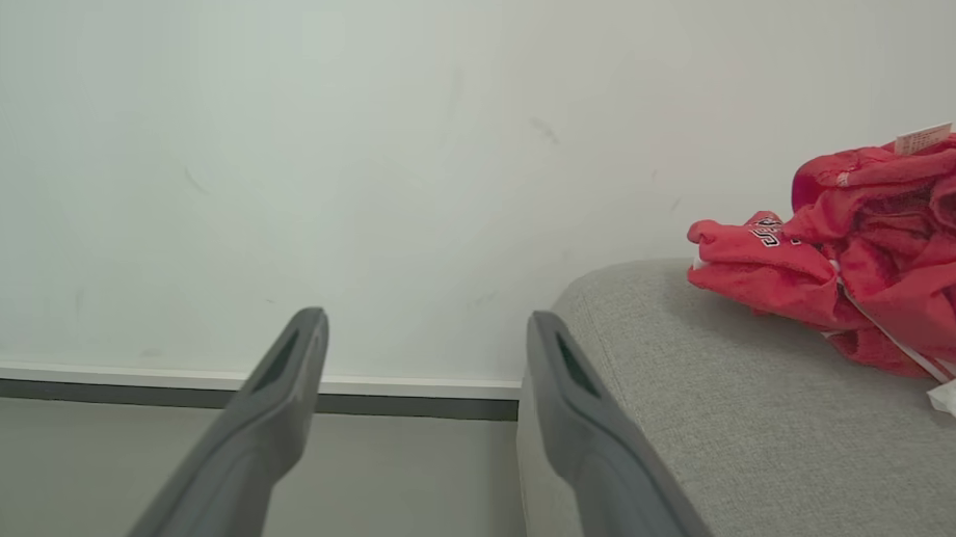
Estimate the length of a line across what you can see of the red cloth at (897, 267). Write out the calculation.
Physical span ≈ 13.6 cm
Edges: (879, 148), (914, 374)
Span in pixels = √((914 − 879)² + (374 − 148)²) = 229 px
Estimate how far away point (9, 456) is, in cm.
70.9
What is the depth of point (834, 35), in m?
0.495
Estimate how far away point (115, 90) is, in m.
0.570
